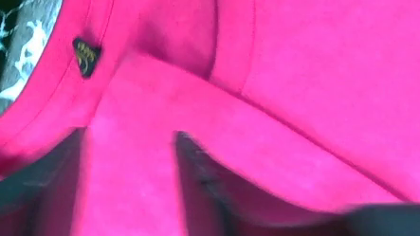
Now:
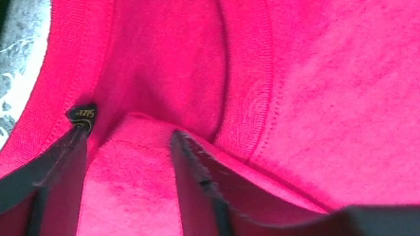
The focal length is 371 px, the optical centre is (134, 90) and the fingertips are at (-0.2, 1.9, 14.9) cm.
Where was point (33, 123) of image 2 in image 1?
[51, 65]
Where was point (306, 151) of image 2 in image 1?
[288, 85]
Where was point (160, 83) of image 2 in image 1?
[161, 26]
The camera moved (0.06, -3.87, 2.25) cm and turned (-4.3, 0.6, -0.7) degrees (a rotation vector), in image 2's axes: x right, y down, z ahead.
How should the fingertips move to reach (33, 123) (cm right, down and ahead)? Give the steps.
Same point in image 1: (51, 65)
Lens distortion: small
Without the rotation = (51, 65) rotated by (4.3, -0.6, 0.7) degrees = (47, 36)
Shift in y = 36 - 123 = -87 px
Pixels from centre = 36 - 90 = -54 px
Depth = (focal length × move down - pixels from centre × move ahead) / shift = (371 × (-3.87) - (-54) × 2.25) / (-87) = (-1435.77 - (-121.5)) / (-87) = -1314.27 / (-87) = 15.1 cm
Right of the camera = (x - centre x) × depth / focal length = (33 - 134) × 15.1 / 371 = -4.1 cm
Down from the camera = (y - centre y) × depth / focal length = (123 - 90) × 15.1 / 371 = 1.3 cm
From the fingertips = (right, down, depth) - fingertips = (-4.1, 1.3, 15.1) - (-0.2, 1.9, 14.9) = (-3.9, -0.6, 0.2) cm
If I closed now, would that point be between the fingertips? maybe
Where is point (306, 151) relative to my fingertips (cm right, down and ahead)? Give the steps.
Same point in image 1: (288, 85)
Lens distortion: small
Without the rotation = (288, 85) rotated by (4.3, -0.6, 0.7) degrees = (284, 59)
Shift in y = 59 - 151 = -92 px
Pixels from centre = 59 - 90 = -31 px
Depth = (focal length × move down - pixels from centre × move ahead) / shift = (371 × (-3.87) - (-31) × 2.25) / (-92) = (-1435.77 - (-69.75)) / (-92) = -1366.02 / (-92) = 14.8 cm
Right of the camera = (x - centre x) × depth / focal length = (306 - 134) × 14.8 / 371 = 6.9 cm
Down from the camera = (y - centre y) × depth / focal length = (151 - 90) × 14.8 / 371 = 2.4 cm
From the fingertips = (right, down, depth) - fingertips = (6.9, 2.4, 14.8) - (-0.2, 1.9, 14.9) = (7.1, 0.5, -0.1) cm
If I closed now, would that point be between the fingertips? no
